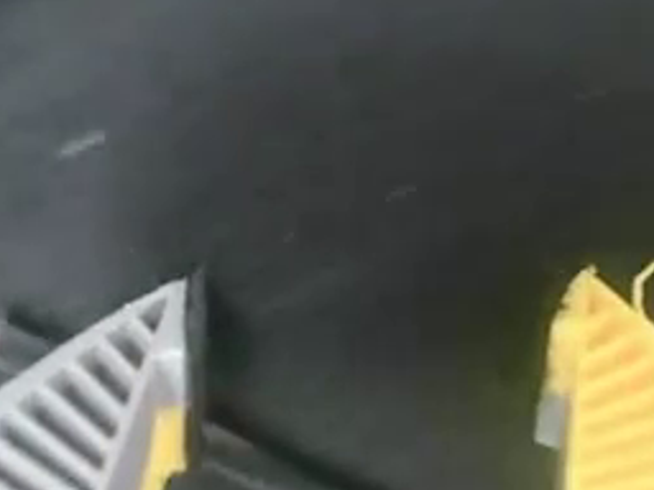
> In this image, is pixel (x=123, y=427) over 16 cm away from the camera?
nope
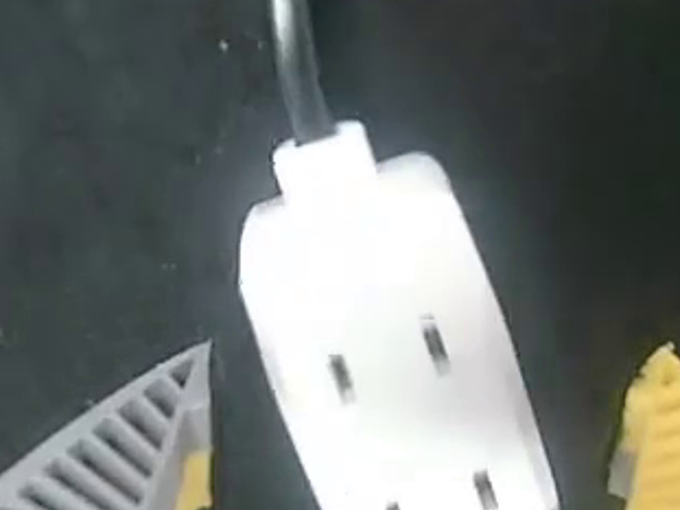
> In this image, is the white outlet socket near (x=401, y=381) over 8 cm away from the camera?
yep
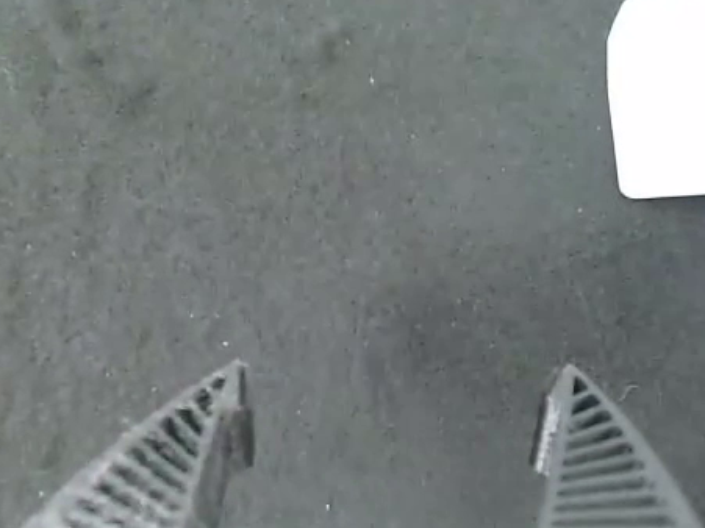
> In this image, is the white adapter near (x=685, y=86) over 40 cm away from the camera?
nope
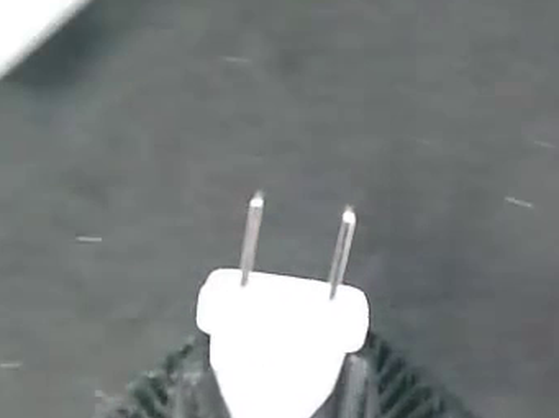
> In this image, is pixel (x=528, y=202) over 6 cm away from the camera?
yep
